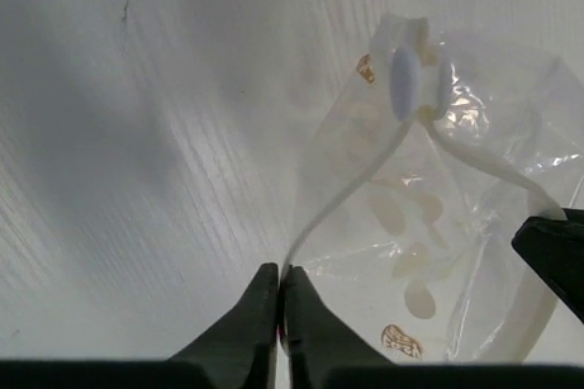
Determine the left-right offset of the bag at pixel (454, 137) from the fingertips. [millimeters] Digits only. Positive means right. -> 79
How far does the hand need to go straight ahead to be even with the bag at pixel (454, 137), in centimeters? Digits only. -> 9.7
